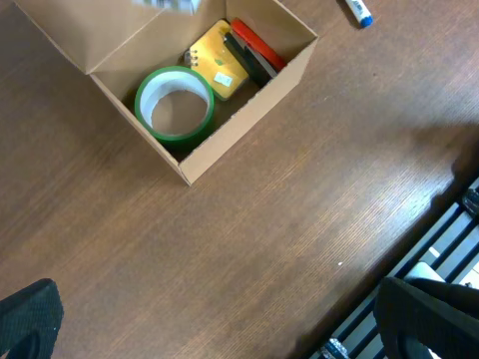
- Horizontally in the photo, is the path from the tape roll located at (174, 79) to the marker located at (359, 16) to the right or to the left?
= right
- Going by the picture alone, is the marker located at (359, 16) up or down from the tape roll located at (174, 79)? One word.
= up
